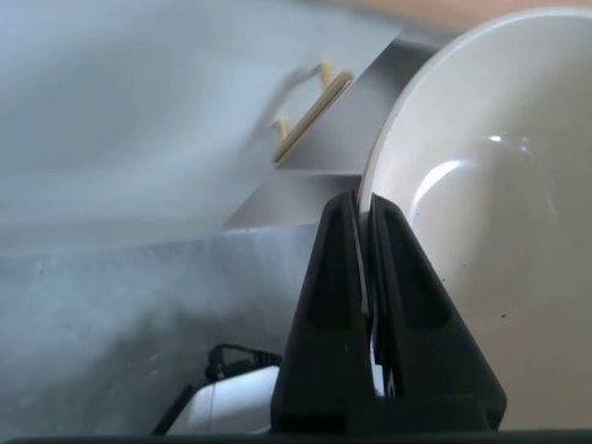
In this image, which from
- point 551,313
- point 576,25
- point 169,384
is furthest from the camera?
point 169,384

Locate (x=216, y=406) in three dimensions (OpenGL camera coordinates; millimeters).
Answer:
(-120, -280, -619)

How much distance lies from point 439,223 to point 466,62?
0.067 m

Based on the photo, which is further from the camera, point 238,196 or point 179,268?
point 179,268

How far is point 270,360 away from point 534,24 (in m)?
0.642

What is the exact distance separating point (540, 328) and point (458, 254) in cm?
4.7

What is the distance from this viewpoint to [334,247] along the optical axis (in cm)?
9.6

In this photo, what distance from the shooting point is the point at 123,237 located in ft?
2.302

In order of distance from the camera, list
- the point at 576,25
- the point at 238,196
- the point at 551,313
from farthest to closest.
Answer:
1. the point at 238,196
2. the point at 551,313
3. the point at 576,25

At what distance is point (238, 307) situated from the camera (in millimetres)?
909

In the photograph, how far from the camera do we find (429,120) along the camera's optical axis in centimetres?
14.5

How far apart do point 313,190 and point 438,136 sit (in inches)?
29.52

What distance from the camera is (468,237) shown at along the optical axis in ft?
0.564

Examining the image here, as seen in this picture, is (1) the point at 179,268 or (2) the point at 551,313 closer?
(2) the point at 551,313

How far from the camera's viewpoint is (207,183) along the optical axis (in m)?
0.507

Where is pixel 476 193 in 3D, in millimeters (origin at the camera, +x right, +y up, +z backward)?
(80, 13, -172)

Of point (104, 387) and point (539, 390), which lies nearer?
point (539, 390)

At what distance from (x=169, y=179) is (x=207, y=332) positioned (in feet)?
1.625

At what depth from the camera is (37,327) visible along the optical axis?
74.3cm

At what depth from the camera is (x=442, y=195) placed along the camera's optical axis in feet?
0.555

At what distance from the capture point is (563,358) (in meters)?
0.153

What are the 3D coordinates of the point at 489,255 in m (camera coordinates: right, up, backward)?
(0.086, -0.015, -0.173)
